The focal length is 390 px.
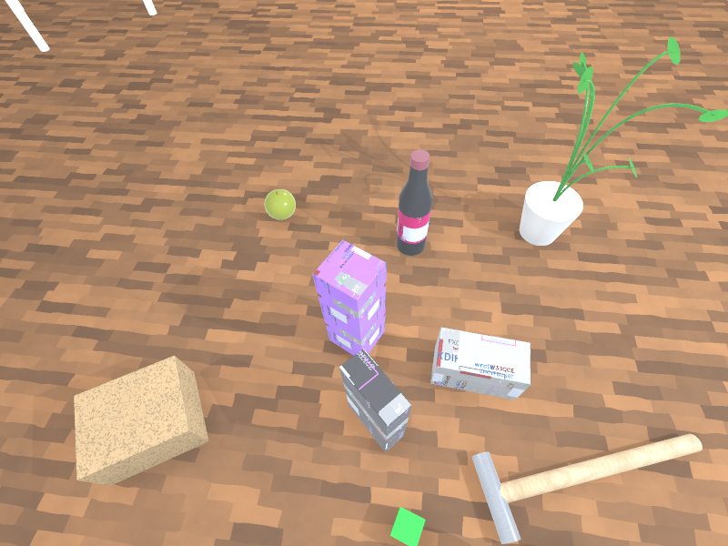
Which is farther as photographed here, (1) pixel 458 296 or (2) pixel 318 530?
(1) pixel 458 296

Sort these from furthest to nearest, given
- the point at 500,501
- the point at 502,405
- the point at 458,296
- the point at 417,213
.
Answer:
the point at 458,296, the point at 417,213, the point at 502,405, the point at 500,501

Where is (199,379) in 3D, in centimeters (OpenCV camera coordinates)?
(-28.3, 18.4, 67.5)

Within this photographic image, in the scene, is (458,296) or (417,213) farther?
(458,296)

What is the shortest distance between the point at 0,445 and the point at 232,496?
395mm

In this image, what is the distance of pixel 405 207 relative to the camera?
0.694m

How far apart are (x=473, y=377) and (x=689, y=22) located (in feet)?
4.889

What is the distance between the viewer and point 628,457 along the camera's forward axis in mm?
564

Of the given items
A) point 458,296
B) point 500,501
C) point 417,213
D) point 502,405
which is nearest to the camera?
point 500,501

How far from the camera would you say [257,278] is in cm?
78.5

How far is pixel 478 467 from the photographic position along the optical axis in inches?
22.36

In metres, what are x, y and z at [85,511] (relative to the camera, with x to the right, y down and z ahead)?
(-0.407, 0.348, 0.572)

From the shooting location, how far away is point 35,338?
28.68 inches

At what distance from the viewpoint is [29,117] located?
111.2 cm

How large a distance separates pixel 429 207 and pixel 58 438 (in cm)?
72.3

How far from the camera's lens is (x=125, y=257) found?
825mm

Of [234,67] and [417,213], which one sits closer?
[417,213]

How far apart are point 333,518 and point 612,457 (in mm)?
412

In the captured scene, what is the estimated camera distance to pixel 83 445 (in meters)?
0.546

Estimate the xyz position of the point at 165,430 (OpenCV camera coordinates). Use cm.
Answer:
(-28.1, 22.3, 55.3)

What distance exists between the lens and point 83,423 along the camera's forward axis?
22.14 inches

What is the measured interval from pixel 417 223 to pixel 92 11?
5.295 ft

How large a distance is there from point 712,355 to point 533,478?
15.72 inches
